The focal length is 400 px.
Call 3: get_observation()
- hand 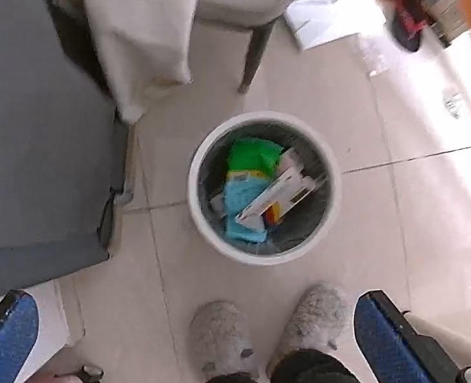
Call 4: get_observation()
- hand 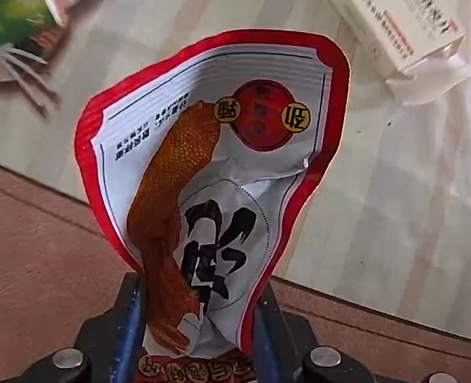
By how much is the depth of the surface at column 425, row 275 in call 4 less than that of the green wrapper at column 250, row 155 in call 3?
44.6 cm
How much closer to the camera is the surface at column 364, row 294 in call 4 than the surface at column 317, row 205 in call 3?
44.6 cm
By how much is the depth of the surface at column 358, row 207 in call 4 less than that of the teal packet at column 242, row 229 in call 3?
50.5 cm
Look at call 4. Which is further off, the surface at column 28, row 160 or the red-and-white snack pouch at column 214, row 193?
the surface at column 28, row 160
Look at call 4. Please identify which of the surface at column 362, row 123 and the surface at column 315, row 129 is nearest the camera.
the surface at column 315, row 129
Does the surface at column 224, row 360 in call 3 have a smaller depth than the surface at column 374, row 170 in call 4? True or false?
false
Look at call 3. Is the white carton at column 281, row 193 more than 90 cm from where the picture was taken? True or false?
false
